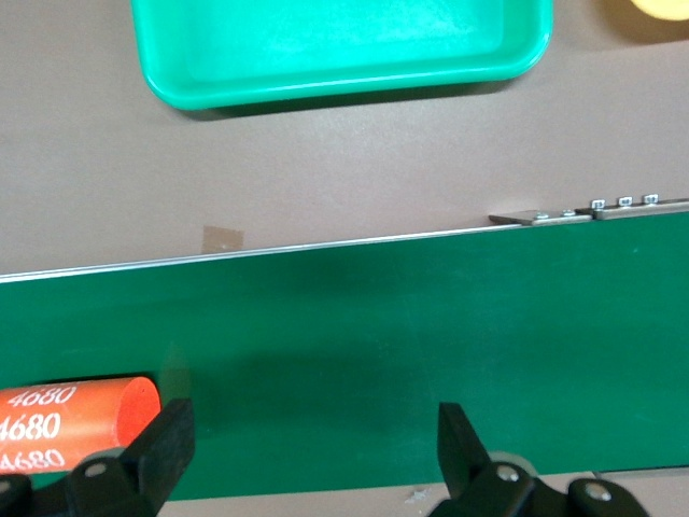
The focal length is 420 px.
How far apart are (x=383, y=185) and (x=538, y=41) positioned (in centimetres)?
12.7

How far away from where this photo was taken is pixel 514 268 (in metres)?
0.23

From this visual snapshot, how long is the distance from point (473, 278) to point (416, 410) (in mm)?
84

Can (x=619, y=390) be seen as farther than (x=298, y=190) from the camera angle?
No

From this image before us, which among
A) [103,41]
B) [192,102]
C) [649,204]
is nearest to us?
[649,204]

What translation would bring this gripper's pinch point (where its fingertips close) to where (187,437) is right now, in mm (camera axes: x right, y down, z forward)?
(-45, 2, -19)

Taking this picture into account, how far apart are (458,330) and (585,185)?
146 mm

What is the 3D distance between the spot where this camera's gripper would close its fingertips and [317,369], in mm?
77

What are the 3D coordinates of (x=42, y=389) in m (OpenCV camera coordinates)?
(-0.168, 0.071, 0.227)

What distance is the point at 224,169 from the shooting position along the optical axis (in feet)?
0.96

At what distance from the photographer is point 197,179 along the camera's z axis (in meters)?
0.29

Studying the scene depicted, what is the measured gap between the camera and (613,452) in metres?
0.24

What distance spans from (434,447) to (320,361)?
3.35 inches

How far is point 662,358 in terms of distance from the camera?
23.2cm

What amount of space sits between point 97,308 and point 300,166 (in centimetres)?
15.4

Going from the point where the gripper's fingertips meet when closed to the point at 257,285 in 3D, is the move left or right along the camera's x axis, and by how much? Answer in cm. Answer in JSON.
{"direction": "left", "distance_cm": 3.9}

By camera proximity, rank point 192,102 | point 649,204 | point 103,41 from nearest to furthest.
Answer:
point 649,204, point 192,102, point 103,41

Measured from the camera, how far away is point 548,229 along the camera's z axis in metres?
0.22

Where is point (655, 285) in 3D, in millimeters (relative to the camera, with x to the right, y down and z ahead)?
(168, 14, 226)

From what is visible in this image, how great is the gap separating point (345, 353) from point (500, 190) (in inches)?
6.14

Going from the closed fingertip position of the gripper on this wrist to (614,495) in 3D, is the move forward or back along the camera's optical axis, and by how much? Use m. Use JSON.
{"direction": "back", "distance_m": 0.071}

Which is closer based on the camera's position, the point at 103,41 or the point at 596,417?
the point at 596,417

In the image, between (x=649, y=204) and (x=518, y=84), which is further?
(x=518, y=84)

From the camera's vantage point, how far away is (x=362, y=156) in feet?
0.94

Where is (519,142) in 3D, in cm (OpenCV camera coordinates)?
(11.7, -8.0, 28.2)

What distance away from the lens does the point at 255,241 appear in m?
0.30

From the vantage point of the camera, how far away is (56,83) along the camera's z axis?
0.29 metres
